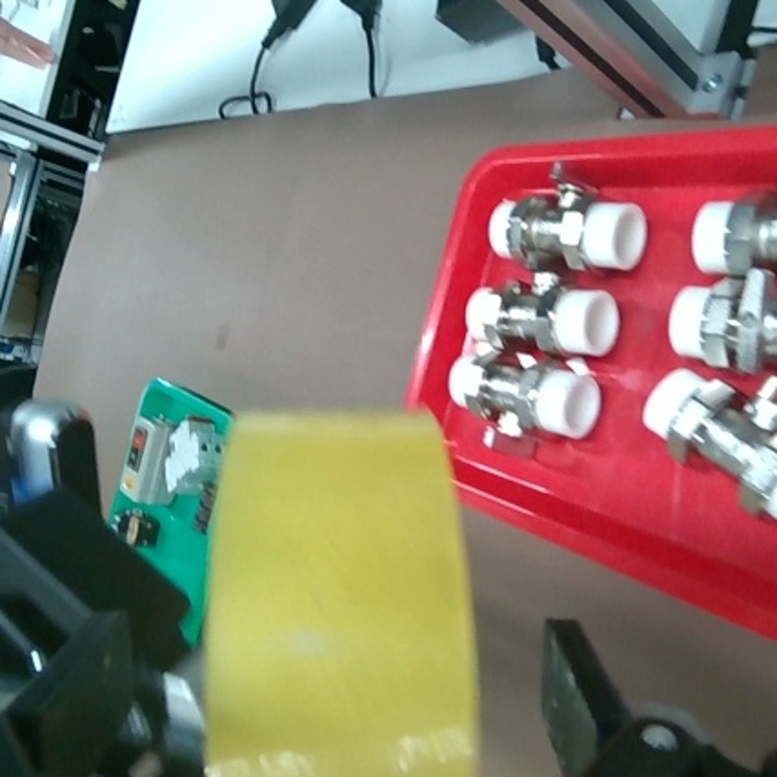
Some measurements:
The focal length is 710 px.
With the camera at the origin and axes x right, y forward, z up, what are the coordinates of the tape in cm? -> (-0.8, 12.5, -5.3)
